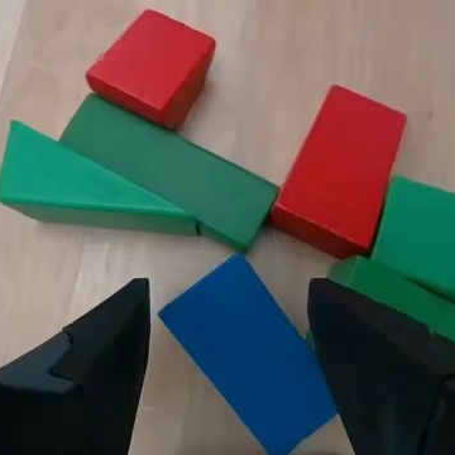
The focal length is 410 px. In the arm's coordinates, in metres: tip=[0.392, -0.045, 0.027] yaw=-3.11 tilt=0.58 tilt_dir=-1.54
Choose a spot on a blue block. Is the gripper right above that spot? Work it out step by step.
Blue block: at (248, 348)
Going straight down, the gripper lands at: (222, 305)
Offset right in the picture ≈ 0.007 m
Offset up in the picture ≈ -0.012 m
Picture right, in the arm's axes = (cos(yaw), sin(yaw)) = (cos(-3.11), sin(-3.11)) = (-1.000, -0.032)
Picture up, in the arm's axes = (-sin(yaw), cos(yaw)) = (0.032, -1.000)
Move = offset right × picture right + offset up × picture up = 0.007 × (-1.000, -0.032) + (-0.012) × (0.032, -1.000) = (-0.007, 0.012) m
Goal = tip + move = (0.392, -0.045) + (-0.007, 0.012) = (0.385, -0.033) m
Length of the move = √((-0.007)² + 0.012²) = 0.014 m
Lined up (within 0.02 m)? 0.014 < 0.02, so yes
